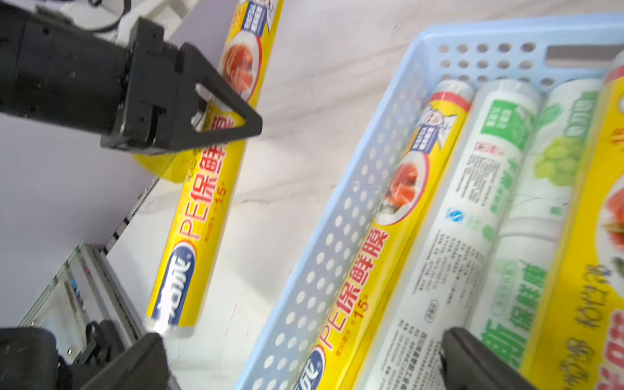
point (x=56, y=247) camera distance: 19.7 inches
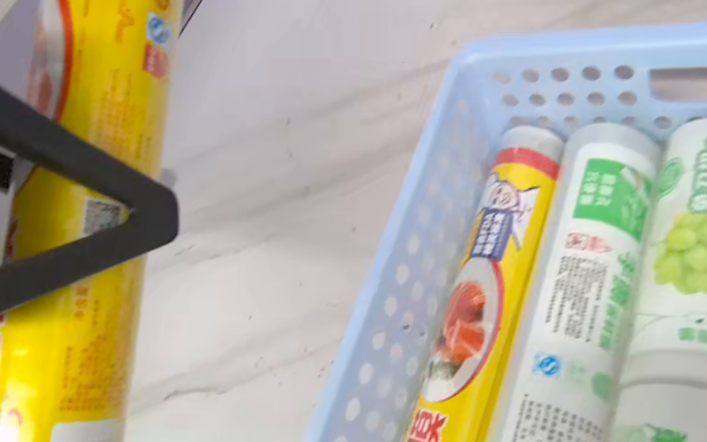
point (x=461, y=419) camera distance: 9.7 inches
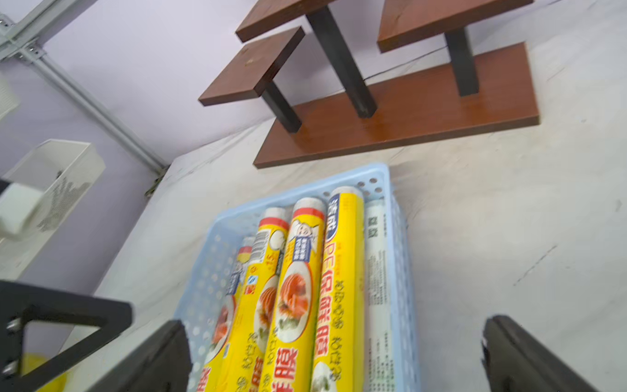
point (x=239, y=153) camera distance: 28.3 inches
